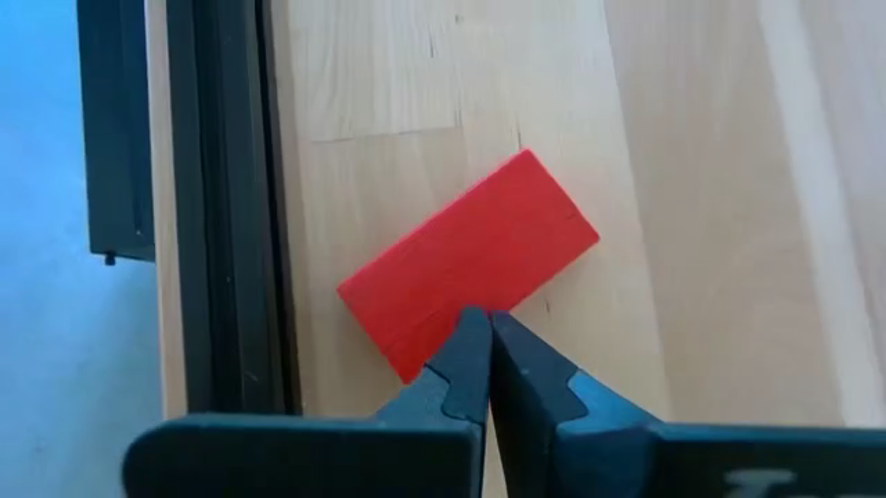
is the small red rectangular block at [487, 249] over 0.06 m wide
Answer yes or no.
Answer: No.
